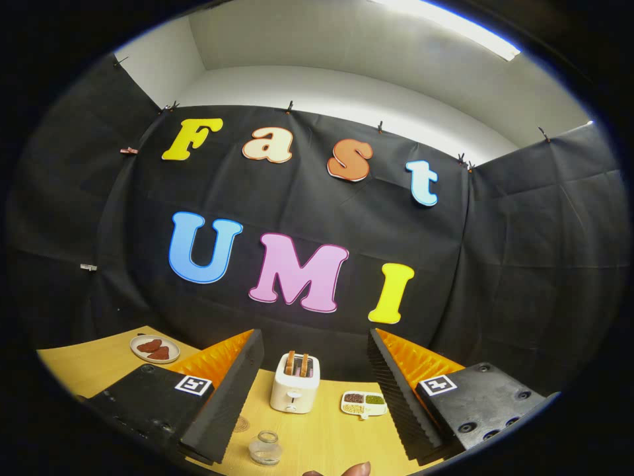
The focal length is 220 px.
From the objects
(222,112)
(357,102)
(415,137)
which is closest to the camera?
(222,112)

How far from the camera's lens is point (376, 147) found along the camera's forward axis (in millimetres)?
971

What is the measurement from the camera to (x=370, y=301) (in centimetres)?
80.8

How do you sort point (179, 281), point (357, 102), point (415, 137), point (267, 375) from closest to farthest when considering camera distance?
point (267, 375)
point (179, 281)
point (415, 137)
point (357, 102)

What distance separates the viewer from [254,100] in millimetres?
1179

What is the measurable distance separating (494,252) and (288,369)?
0.983m

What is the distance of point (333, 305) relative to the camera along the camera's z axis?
0.794 m

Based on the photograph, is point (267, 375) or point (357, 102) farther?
point (357, 102)

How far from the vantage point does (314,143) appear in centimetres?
93.7

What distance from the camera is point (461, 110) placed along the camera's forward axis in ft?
4.968

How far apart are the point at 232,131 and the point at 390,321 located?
4.138ft

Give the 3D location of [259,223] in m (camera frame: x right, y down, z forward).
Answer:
(-0.228, -0.065, 0.834)

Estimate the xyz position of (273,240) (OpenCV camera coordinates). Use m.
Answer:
(-0.169, 0.012, 0.820)

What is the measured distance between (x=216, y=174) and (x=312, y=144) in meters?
0.466

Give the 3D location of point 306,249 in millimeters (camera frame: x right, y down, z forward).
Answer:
(-42, 51, 829)

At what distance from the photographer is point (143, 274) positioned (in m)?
0.761

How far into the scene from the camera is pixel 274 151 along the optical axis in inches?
35.83

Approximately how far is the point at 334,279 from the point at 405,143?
0.893 metres

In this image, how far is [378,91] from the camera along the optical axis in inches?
54.19

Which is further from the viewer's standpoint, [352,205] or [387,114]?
[387,114]

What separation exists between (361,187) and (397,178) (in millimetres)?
198

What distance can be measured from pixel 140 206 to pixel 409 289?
1.350 m

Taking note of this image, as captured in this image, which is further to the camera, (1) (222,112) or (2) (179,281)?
(1) (222,112)
